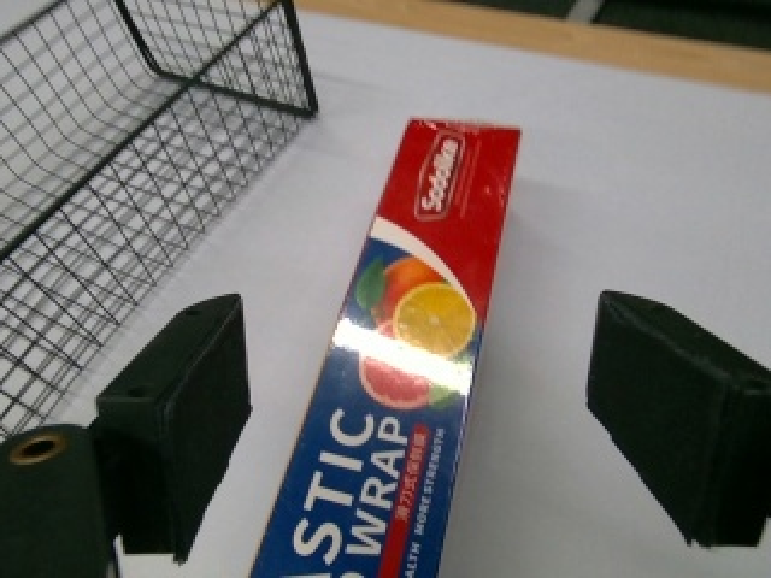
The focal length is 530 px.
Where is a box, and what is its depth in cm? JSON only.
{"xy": [432, 299], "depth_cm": 19.1}
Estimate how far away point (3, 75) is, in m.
0.411
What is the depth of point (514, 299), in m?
0.248
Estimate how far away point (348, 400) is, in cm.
17.2
